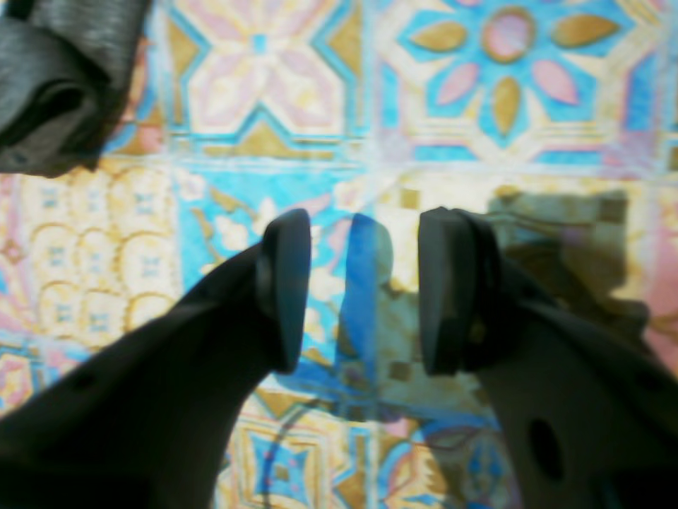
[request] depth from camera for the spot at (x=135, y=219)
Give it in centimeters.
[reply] 20.1 centimeters from the camera.
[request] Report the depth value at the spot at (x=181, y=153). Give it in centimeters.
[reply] Looks like 18.7 centimeters.
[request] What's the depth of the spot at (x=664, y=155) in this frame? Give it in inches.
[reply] I'd say 4.8 inches.
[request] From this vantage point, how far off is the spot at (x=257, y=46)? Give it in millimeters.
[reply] I'd say 166 millimeters.
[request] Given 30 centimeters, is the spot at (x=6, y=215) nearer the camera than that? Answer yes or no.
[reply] Yes
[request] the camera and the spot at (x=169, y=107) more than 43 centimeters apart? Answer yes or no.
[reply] No
